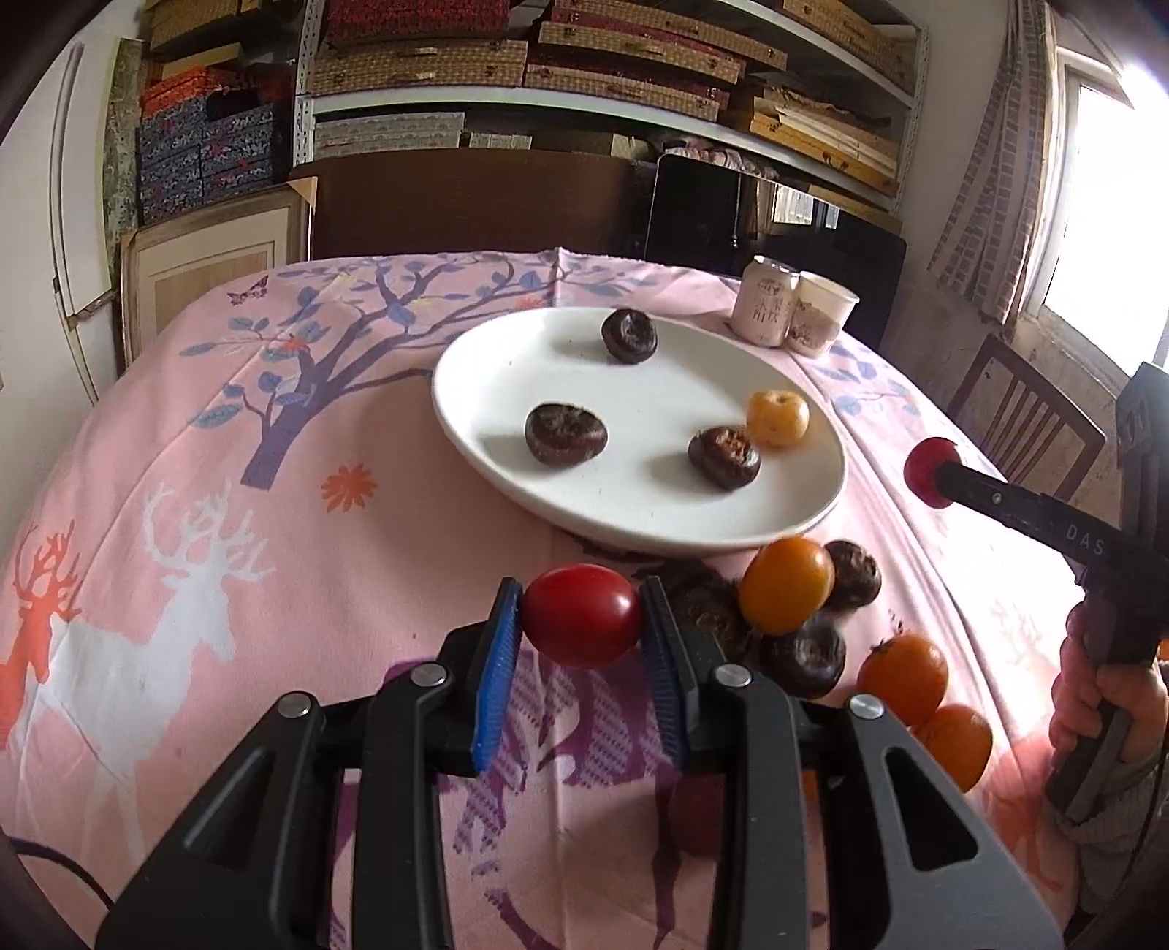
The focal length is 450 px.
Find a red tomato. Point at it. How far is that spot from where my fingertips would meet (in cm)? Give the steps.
Where the fingertips would meet: pixel (577, 598), depth ≈ 13.1 cm
Red tomato: pixel (583, 616), depth ≈ 10.4 cm
Ahead = object depth − fingertip depth = 10.4 − 13.1 = -2.7 cm
Right of the fingertips ≈ 0.1 cm
Down from the fingertips ≈ -0.3 cm
Distance = √(ahead² + right² + down²) = √((-2.7)² + 0.1² + (-0.3)²) = 2.7 cm
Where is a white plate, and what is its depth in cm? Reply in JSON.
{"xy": [512, 351], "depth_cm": 31.7}
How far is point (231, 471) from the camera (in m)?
0.21
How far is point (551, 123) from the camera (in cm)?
95.9
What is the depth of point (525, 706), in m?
0.15
